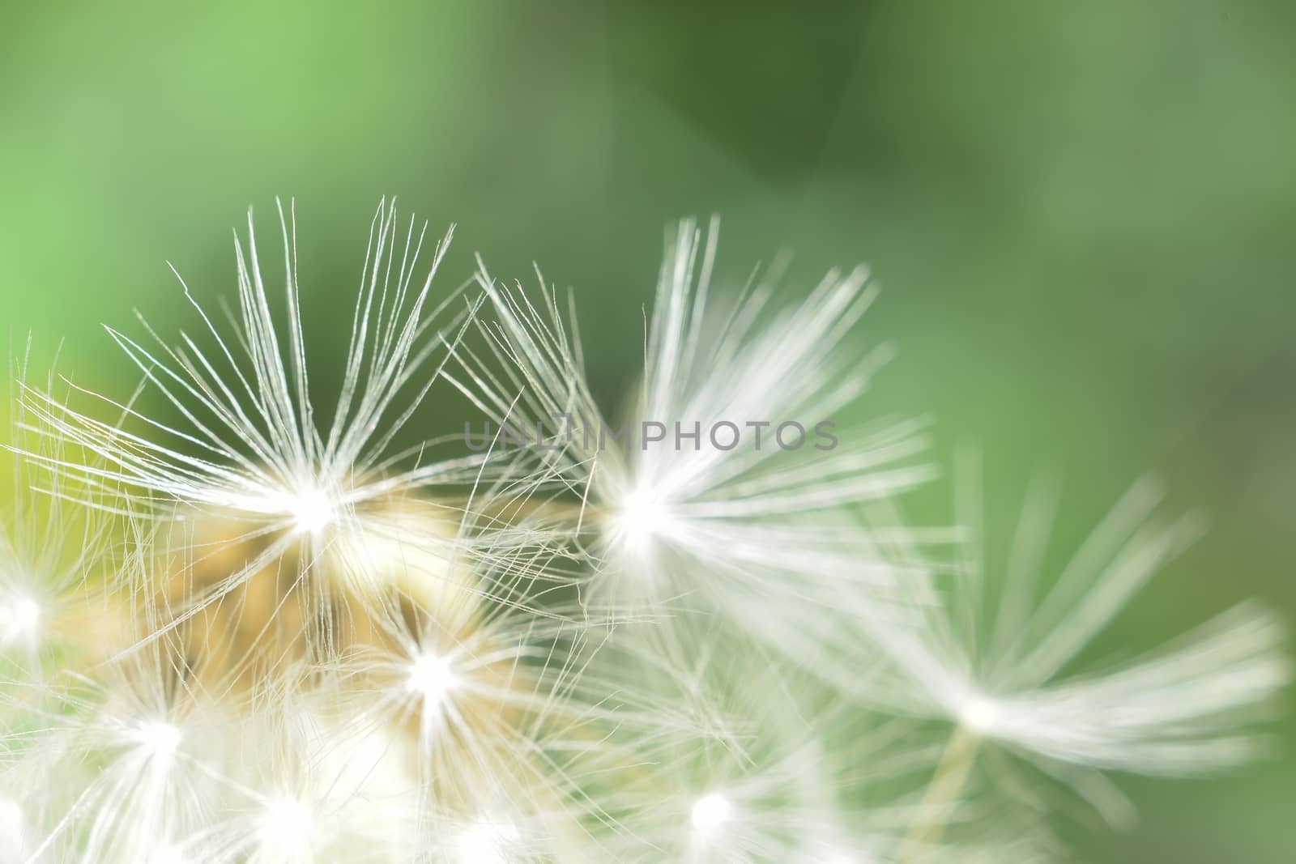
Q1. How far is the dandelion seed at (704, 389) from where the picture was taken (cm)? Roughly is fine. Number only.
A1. 3

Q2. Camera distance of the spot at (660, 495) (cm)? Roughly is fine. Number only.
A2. 3

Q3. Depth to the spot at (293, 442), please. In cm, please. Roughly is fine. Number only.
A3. 3

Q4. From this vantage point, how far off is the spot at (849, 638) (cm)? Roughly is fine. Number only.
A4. 3

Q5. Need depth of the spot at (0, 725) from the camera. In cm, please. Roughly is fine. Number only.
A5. 3

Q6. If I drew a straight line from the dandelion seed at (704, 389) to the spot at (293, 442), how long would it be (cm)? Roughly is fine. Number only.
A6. 1

